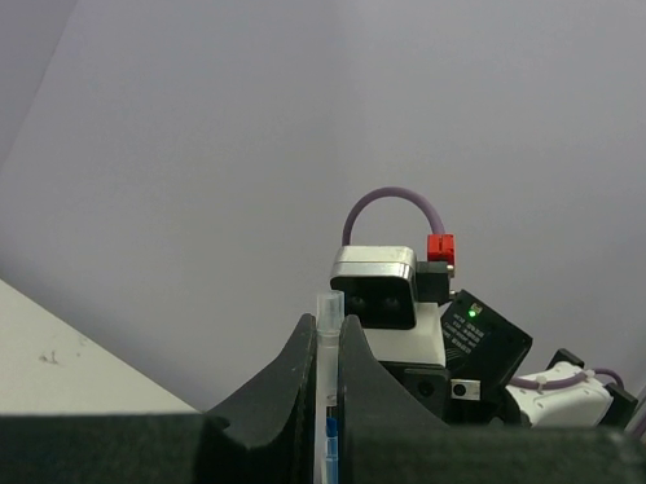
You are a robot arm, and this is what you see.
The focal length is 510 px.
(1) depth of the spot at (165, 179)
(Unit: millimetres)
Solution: approx. 810mm
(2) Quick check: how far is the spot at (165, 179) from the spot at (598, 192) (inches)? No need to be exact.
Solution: approx. 25in
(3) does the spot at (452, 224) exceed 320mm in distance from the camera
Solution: yes
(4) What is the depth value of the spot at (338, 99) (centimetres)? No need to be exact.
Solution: approx. 75cm
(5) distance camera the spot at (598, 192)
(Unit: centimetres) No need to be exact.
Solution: approx. 68cm
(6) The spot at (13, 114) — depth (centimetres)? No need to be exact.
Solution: approx. 83cm
